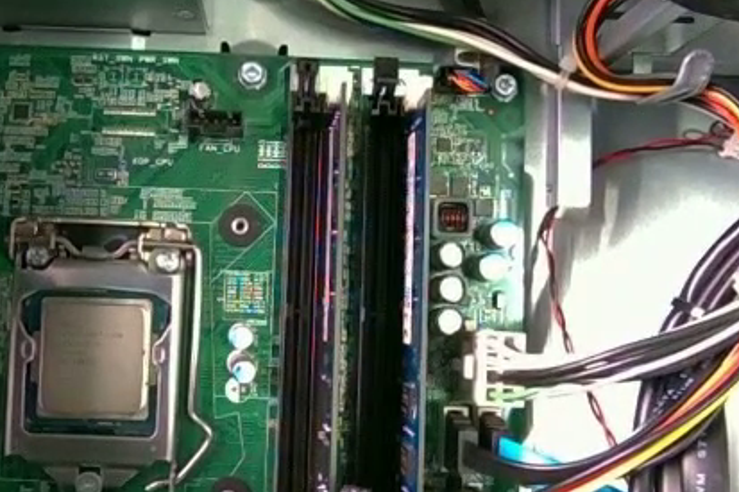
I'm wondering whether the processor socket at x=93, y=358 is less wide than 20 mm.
no
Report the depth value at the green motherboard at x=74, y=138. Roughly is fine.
201 mm
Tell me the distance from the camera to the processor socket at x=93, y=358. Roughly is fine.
191 mm
